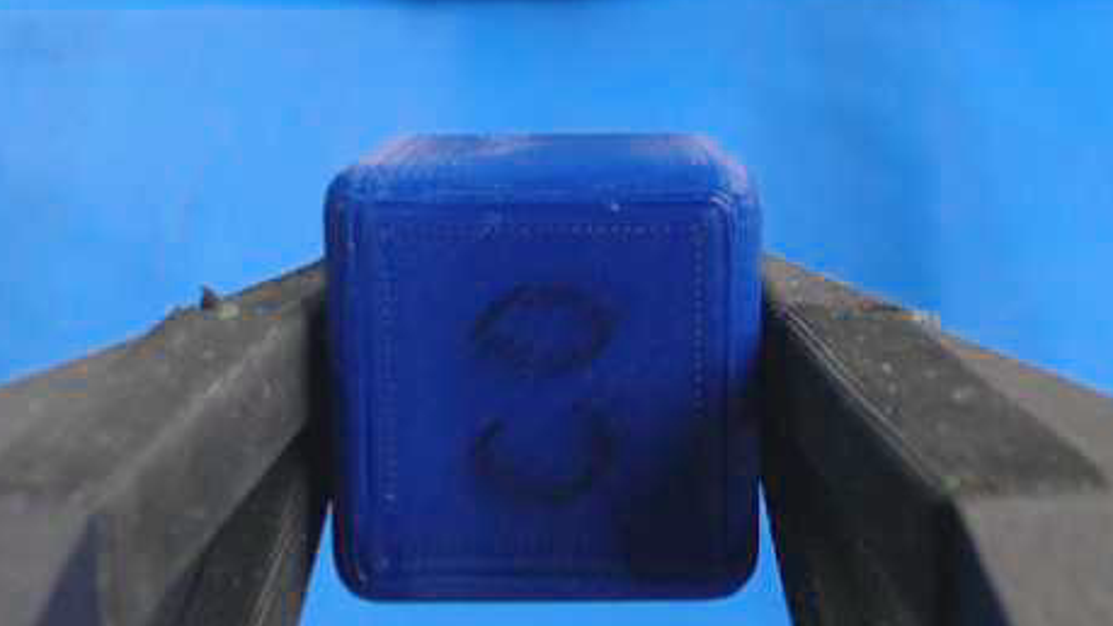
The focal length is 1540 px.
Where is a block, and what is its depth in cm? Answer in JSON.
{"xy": [541, 367], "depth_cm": 12.3}
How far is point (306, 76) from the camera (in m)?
0.565
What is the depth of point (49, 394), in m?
0.114
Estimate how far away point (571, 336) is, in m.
0.123
